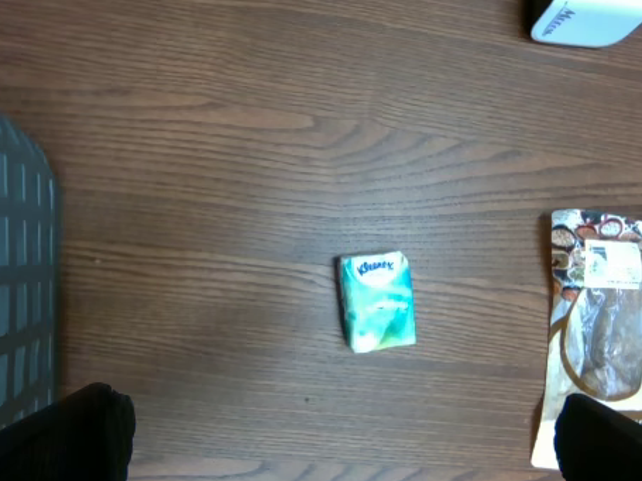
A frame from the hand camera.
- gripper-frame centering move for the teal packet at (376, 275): right 0.028 m, down 0.104 m
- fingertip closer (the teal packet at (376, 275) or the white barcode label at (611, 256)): the teal packet
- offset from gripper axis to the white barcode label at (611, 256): right 0.244 m, down 0.113 m
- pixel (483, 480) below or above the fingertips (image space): below
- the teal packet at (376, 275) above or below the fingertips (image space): above
